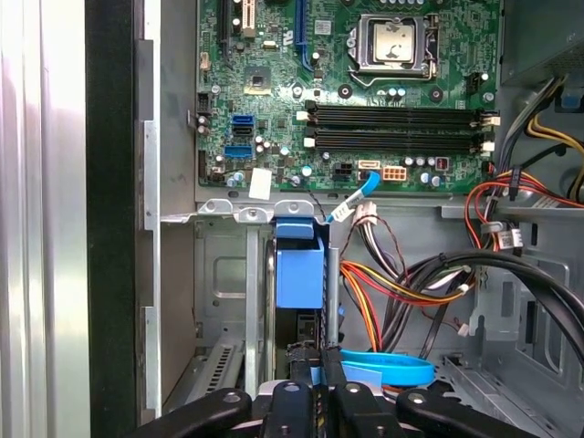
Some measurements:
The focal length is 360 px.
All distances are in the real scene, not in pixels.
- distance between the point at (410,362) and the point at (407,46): 24.4 cm
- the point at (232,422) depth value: 9.6 cm
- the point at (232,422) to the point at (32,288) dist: 31.1 cm
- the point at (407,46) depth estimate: 29.1 cm
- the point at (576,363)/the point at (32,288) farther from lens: The point at (32,288)
